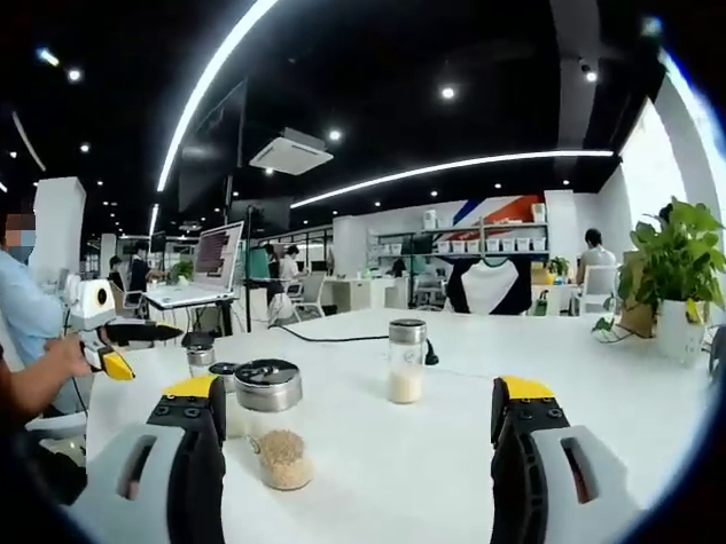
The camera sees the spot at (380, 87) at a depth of 220 cm.
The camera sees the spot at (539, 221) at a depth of 368 cm.
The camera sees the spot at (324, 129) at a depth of 309 cm.
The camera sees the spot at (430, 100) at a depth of 236 cm.
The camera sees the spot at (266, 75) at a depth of 181 cm.
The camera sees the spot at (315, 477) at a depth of 17 cm.
